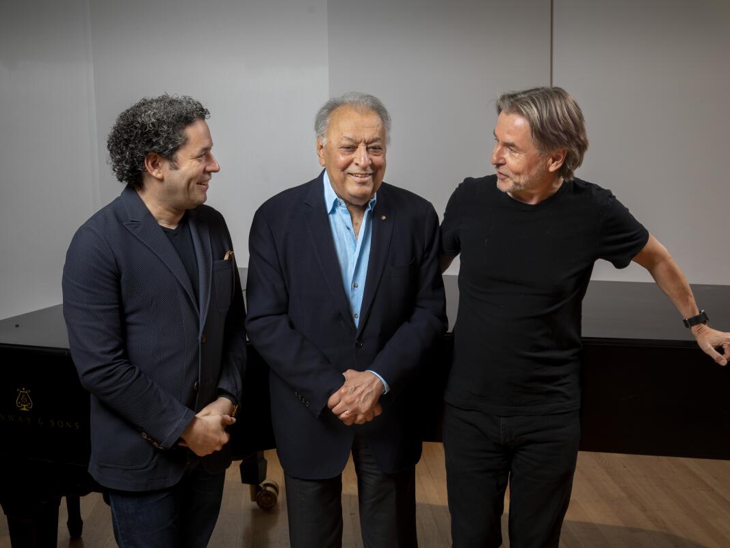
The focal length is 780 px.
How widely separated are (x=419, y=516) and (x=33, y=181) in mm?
2847

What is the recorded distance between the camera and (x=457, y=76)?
4.44 metres

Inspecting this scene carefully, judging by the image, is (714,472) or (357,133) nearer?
(357,133)

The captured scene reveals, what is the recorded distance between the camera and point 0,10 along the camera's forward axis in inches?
169

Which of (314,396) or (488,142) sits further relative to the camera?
(488,142)

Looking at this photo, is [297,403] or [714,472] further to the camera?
[714,472]

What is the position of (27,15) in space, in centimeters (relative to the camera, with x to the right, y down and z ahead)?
(-191, -146, 437)

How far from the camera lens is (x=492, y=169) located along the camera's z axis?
4439 millimetres

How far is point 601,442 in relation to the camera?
2.20 meters

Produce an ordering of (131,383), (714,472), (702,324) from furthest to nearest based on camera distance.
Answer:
1. (714,472)
2. (702,324)
3. (131,383)

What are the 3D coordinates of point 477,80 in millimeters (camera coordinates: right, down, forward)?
(645, -1105, 4450)

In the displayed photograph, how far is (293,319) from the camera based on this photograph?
6.25 ft

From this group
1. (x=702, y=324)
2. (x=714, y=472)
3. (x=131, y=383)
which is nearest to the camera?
(x=131, y=383)

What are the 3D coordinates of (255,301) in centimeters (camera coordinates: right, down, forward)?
(-27, 7, 189)

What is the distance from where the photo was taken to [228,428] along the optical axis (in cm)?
216

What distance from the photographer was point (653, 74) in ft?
14.2

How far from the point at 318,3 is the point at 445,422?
10.4ft

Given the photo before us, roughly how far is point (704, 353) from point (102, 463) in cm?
157

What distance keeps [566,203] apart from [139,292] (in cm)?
100

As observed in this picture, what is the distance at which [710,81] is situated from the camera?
4326 mm

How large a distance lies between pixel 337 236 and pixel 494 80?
2.84m

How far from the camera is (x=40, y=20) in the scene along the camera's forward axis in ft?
14.4

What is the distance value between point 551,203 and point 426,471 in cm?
238
